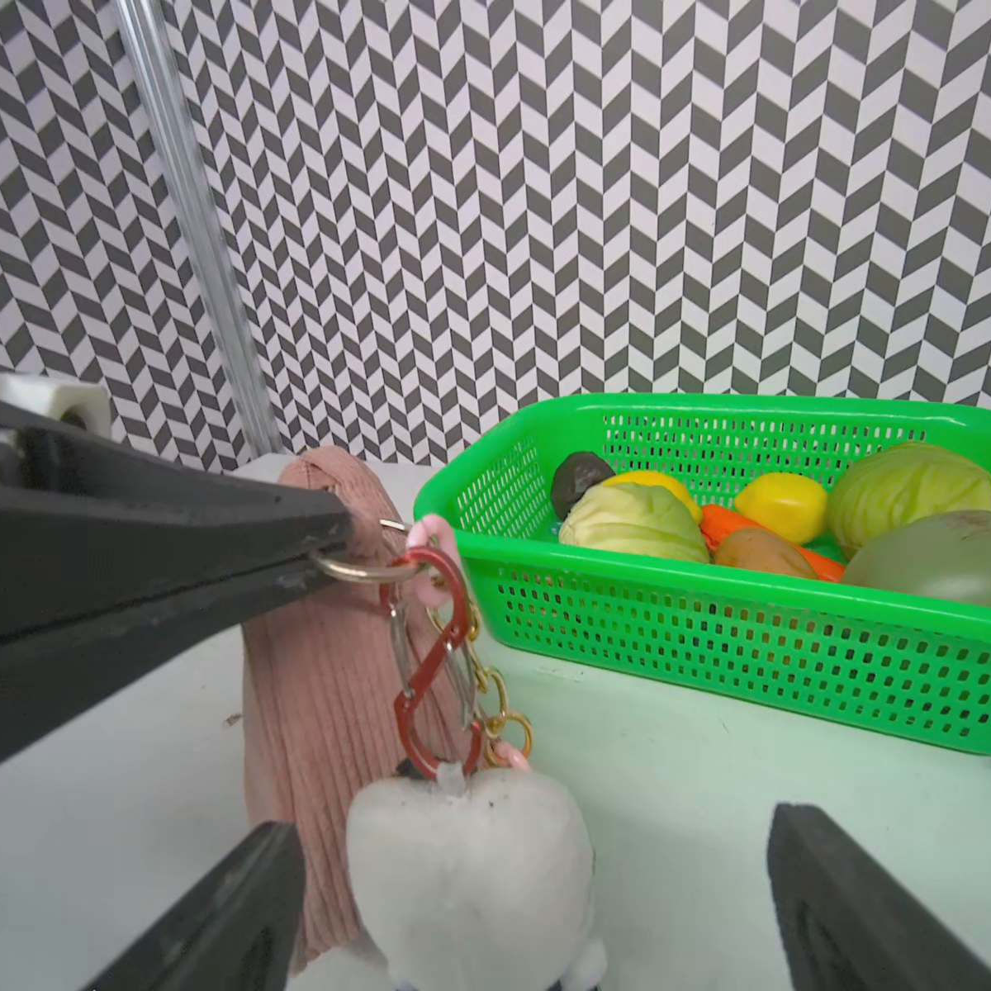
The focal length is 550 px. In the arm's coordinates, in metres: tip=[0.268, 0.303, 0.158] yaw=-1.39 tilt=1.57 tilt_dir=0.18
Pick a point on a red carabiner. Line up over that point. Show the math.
Red carabiner: at (416, 745)
Going straight down, the gripper lands: below the picture
Error right in the picture ≈ -0.024 m
Error up in the picture ≈ 0.040 m
Picture right, in the arm's axes = (cos(yaw), sin(yaw)) = (cos(-1.39), sin(-1.39)) = (0.180, -0.984)
Picture up, in the arm's axes = (-sin(yaw), cos(yaw)) = (0.984, 0.180)
Move = error right · picture right + error up · picture up = -0.024 · (0.180, -0.984) + 0.040 · (0.984, 0.180) = (0.035, 0.031) m
Goal = tip + move = (0.268, 0.303) + (0.035, 0.031) = (0.303, 0.334) m
Length of the move = √(0.035² + 0.031²) = 0.047 m
Lined up already (within 0.02 m)? 0.047 ≥ 0.02, so no
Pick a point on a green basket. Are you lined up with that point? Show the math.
Green basket: at (922, 669)
Going straight down, the gripper lands: below the picture
Error right in the picture ≈ 0.182 m
Error up in the picture ≈ 0.131 m
Picture right, in the arm's axes = (cos(yaw), sin(yaw)) = (cos(-1.39), sin(-1.39)) = (0.180, -0.984)
Picture up, in the arm's axes = (-sin(yaw), cos(yaw)) = (0.984, 0.180)
Move = error right · picture right + error up · picture up = 0.182 · (0.180, -0.984) + 0.131 · (0.984, 0.180) = (0.162, -0.156) m
Goal = tip + move = (0.268, 0.303) + (0.162, -0.156) = (0.430, 0.147) m
Length of the move = √(0.162² + (-0.156)²) = 0.225 m
Lined up (within 0.02 m)? 0.225 ≥ 0.02, so no
